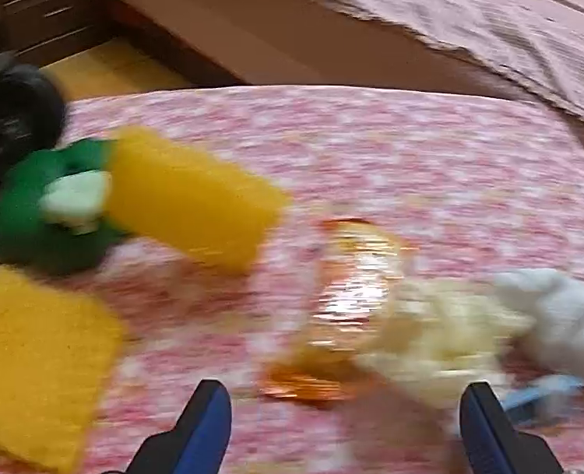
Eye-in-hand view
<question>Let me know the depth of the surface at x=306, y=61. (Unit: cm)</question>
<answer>97.9 cm</answer>
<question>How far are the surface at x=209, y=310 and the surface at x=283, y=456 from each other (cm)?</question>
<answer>7.7 cm</answer>
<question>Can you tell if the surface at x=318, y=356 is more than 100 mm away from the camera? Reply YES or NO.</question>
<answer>YES</answer>
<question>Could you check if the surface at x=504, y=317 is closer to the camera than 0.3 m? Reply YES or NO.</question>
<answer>YES</answer>
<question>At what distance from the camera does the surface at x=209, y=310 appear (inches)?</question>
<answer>8.6 in</answer>
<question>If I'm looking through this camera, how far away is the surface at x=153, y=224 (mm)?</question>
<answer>203 mm</answer>
